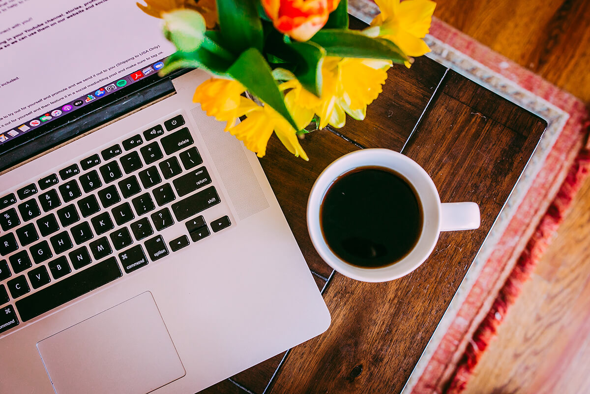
longest side of the yellow daffodil at pixel (255, 119) (cm) ... 8.1
longest side of the black key at pixel (68, 289) (cm) ... 9.3
longest side of the speaker grille (cm) ... 10.2
longest side of the shift key at pixel (195, 203) (cm) ... 4.0
the white coffee cup - width (cm) ... 13.0
real distance the speaker grille at pixel (232, 166) to the white coffee cup at pixel (427, 200) (cm) ... 16.2
sensor-to-black key at pixel (68, 289) distance (cm) ... 40.6
